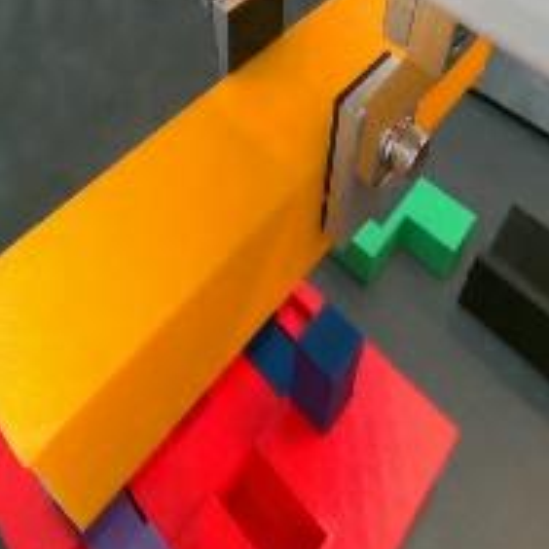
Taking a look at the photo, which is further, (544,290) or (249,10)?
(544,290)

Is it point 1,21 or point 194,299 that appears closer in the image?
point 194,299

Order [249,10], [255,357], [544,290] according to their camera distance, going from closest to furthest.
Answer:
[249,10]
[255,357]
[544,290]

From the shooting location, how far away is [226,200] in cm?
13.1

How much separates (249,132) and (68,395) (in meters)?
0.08

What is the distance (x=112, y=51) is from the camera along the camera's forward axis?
43.7cm

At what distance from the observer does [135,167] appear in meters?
0.14

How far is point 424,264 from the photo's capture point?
0.44 metres

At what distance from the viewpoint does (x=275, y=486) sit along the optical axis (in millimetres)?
296

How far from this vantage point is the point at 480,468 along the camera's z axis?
347mm

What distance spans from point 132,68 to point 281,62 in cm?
33.8

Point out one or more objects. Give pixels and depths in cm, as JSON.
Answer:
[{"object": "green block", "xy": [404, 229], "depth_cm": 43.9}]

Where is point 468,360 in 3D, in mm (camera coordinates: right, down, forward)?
(165, 55, 391)

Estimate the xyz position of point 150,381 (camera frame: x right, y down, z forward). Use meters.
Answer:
(-0.032, 0.021, 0.119)

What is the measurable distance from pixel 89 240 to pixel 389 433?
23.4 cm

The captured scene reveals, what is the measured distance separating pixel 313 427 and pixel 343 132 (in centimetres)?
20.3

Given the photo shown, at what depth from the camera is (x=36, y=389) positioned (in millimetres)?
104

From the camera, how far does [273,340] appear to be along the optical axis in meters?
0.34
